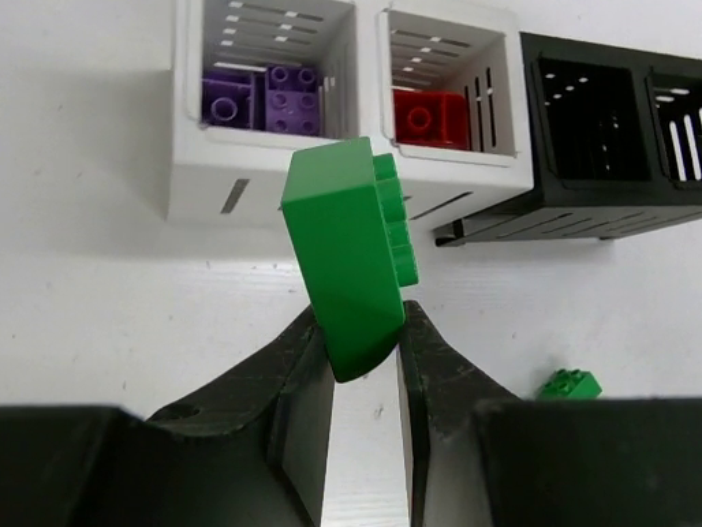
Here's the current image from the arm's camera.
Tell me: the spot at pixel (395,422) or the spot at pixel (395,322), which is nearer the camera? the spot at pixel (395,322)
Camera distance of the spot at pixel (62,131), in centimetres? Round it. around 34 centimetres
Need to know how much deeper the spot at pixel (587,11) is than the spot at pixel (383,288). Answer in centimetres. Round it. around 39 centimetres
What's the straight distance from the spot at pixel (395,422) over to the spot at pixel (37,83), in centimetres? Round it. around 32 centimetres
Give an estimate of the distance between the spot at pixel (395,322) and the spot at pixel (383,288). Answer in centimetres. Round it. around 1 centimetre
